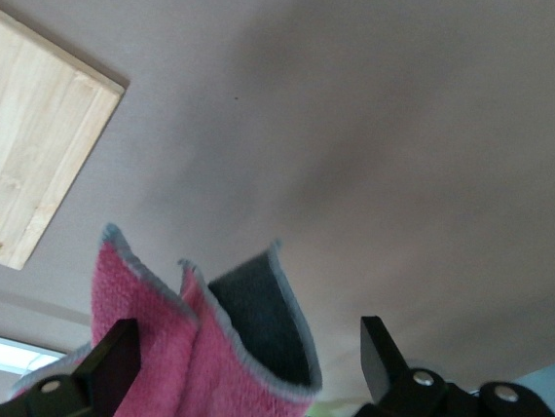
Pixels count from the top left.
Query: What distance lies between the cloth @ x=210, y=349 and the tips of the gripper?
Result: 2.0 cm.
